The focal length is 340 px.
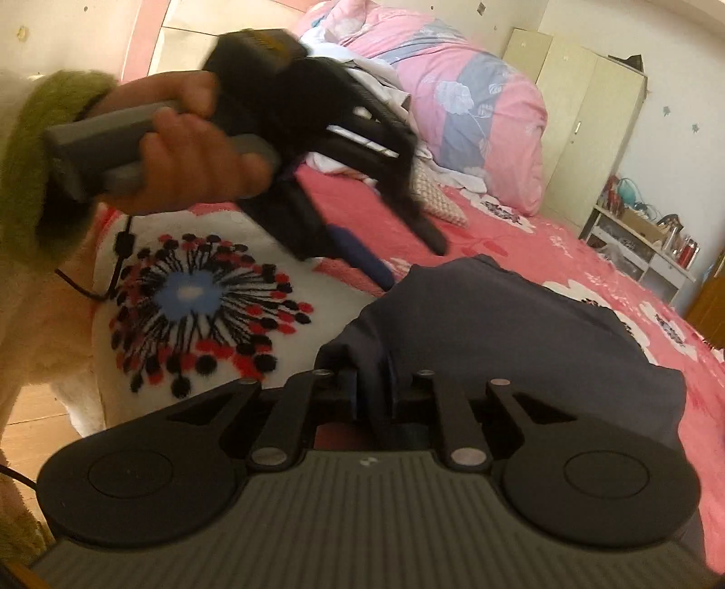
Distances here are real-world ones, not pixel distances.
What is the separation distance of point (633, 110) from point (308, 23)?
2.021 meters

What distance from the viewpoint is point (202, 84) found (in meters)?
0.141

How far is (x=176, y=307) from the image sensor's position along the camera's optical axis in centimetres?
16.9

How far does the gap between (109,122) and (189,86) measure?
0.157 feet

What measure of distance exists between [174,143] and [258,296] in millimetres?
103

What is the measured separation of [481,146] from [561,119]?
4.984ft

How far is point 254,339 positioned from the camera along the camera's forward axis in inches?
6.56

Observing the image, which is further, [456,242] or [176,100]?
[456,242]

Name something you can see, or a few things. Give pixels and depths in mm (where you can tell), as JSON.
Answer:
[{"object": "bed", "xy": [521, 236]}, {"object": "folded dark grey garment", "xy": [521, 335]}, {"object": "pink quilt", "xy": [476, 104], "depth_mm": 855}]

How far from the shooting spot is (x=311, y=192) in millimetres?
414

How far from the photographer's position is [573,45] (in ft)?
5.223

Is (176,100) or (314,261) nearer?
(176,100)

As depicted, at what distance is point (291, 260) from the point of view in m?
0.245

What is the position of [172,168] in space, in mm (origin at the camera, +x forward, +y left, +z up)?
(133, 92, 51)

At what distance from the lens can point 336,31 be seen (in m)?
0.825

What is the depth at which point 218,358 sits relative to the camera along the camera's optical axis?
0.151 m

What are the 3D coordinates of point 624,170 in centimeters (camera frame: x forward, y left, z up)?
(187.4, -189.4, 79.9)

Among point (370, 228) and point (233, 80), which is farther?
point (370, 228)
